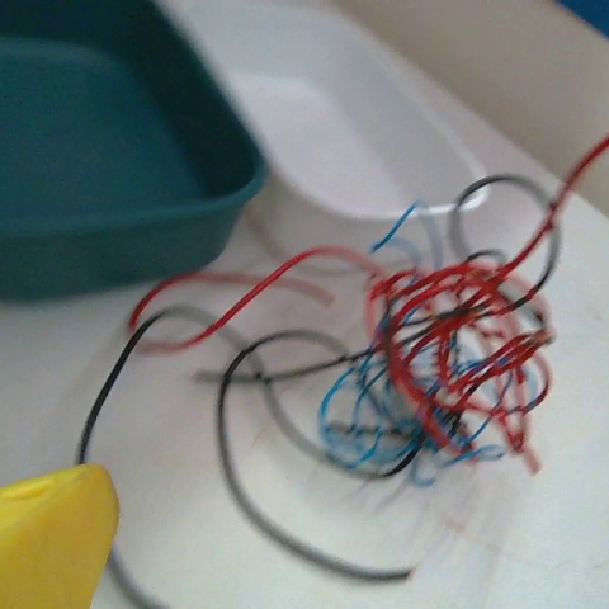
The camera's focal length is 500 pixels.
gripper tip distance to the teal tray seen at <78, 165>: 11.5 in.
